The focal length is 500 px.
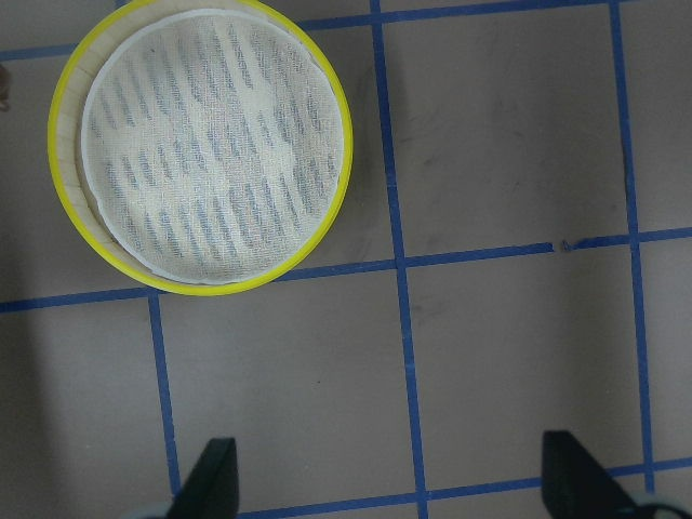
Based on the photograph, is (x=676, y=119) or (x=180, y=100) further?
(x=676, y=119)

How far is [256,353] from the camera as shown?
495 mm

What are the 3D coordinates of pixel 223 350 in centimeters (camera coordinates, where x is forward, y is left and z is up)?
(49.4, 12.8, -9.4)

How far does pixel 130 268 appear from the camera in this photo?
0.405 meters

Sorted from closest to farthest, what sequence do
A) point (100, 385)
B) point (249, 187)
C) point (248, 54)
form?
point (248, 54), point (249, 187), point (100, 385)

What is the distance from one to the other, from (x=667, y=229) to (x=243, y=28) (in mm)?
446

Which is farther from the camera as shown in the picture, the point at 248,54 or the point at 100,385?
the point at 100,385

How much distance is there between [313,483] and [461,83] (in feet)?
1.395

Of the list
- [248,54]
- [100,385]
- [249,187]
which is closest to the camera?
[248,54]

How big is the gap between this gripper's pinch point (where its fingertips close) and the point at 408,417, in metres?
0.363

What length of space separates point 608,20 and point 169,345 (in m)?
0.539

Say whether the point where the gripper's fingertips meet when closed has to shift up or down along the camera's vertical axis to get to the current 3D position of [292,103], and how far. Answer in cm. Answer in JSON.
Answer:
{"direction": "up", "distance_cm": 18.3}

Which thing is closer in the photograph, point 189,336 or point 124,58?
point 124,58

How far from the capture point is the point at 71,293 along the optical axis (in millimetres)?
485

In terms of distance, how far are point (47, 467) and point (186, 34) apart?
43.4 cm

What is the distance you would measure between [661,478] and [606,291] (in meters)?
0.208

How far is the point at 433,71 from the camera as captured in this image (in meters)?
0.488

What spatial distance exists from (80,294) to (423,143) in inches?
14.40

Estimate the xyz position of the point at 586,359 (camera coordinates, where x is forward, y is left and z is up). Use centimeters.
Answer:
(50.9, -23.8, -10.5)

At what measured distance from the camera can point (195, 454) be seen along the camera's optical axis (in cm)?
49.8

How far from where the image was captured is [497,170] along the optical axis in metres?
0.495

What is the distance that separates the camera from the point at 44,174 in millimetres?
480

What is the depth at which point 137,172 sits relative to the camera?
42.2 centimetres

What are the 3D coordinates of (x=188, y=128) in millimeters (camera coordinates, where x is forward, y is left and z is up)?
(419, 137, 107)

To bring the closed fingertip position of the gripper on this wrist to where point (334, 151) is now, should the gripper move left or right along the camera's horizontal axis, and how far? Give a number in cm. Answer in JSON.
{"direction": "left", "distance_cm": 2.5}

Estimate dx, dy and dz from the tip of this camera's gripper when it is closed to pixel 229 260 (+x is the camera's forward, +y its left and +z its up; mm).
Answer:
(266, 115, 57)

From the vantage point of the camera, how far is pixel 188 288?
16.13 inches
